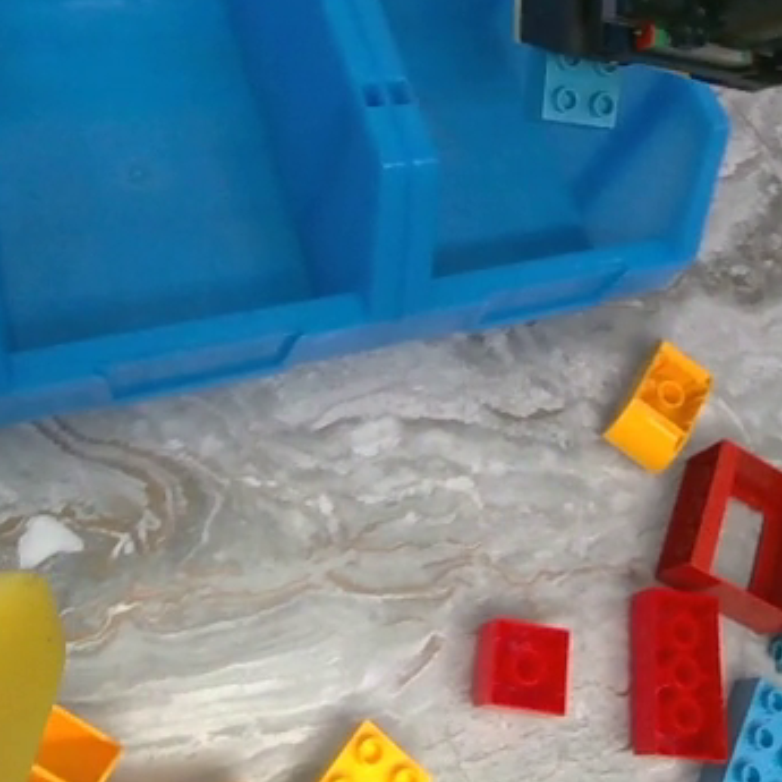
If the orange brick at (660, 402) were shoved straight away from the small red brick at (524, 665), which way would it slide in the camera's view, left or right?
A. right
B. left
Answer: A.
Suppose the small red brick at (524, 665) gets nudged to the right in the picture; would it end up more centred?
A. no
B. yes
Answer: A.
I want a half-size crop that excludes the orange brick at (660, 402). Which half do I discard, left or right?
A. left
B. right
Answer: B.
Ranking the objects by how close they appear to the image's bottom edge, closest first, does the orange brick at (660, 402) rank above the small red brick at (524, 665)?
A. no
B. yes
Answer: A.
